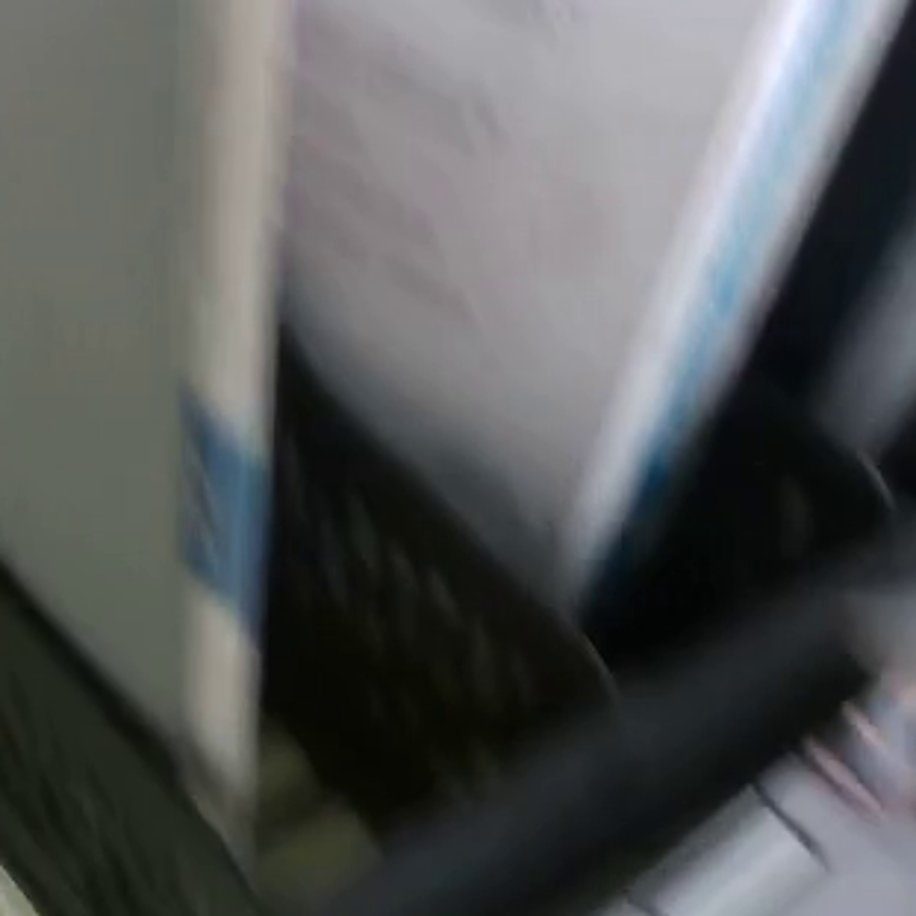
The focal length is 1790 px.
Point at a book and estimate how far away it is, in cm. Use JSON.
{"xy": [558, 160], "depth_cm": 30.4}
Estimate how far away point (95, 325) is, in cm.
23.0
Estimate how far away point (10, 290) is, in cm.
25.0
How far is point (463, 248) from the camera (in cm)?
33.8
